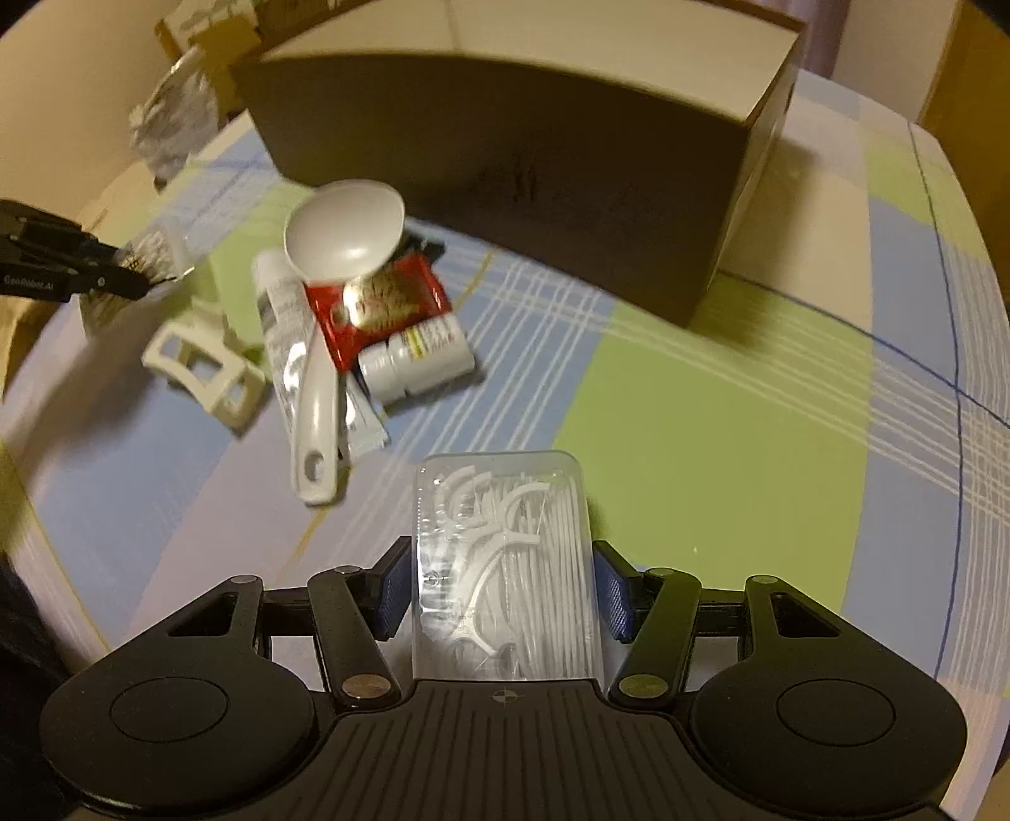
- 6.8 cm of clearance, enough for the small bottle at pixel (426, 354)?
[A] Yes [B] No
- [A]
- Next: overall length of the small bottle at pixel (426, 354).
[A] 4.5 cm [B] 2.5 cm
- [A]
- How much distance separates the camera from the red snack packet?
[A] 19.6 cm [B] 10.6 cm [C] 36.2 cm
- [A]
